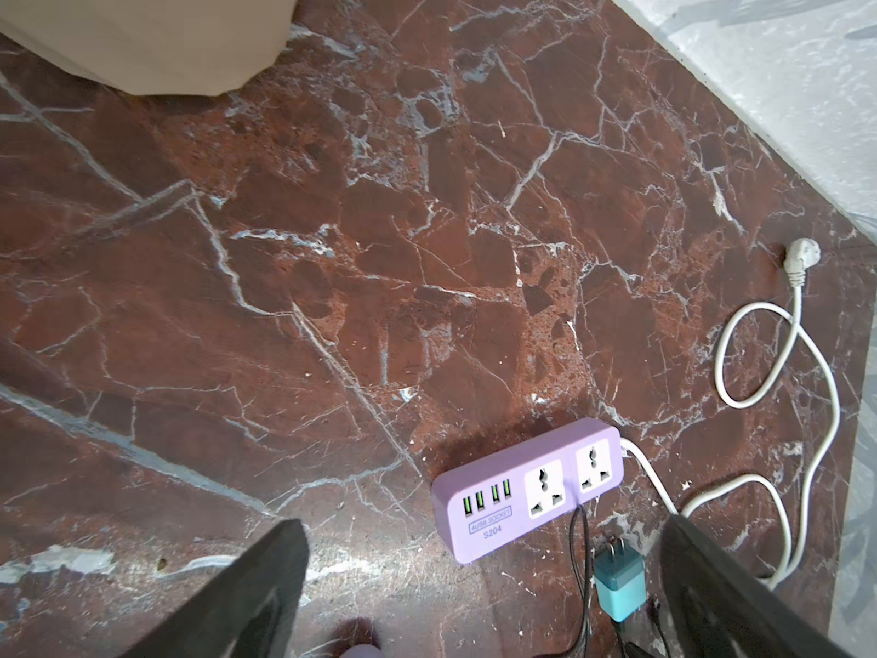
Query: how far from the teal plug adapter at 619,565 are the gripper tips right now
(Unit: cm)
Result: 30.9
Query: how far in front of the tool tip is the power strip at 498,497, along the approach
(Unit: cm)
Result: 12.0
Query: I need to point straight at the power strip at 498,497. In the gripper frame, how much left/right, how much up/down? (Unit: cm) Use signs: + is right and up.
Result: (+1.3, -13.1)
